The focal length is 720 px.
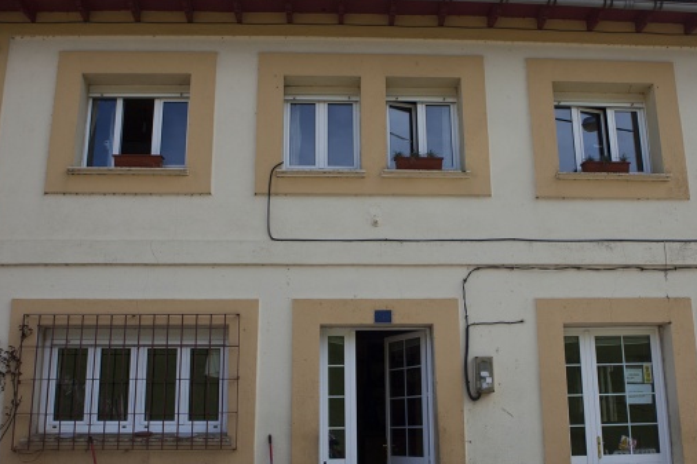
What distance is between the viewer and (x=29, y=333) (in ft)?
24.1

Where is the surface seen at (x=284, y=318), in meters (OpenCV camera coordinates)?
(-0.66, 0.89, 7.39)

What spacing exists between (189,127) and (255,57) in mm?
1090

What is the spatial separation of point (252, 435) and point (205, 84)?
380 centimetres

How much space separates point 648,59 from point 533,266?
2.90 meters

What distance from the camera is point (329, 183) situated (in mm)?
7740

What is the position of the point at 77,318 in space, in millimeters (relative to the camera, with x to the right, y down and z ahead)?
(-2784, 894, 7448)

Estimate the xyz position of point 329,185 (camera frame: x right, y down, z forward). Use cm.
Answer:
(-20, -50, 774)

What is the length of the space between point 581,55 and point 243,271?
4580 millimetres

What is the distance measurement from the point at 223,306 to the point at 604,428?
420cm

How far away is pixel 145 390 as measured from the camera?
7.40 metres

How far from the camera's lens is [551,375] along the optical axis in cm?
738

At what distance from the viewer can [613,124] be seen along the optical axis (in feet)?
27.7

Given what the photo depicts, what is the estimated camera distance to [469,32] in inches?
322

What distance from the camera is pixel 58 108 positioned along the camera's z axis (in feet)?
26.1

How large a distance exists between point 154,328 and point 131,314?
0.27 metres

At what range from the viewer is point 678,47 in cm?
838

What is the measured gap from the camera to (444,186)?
7.77m
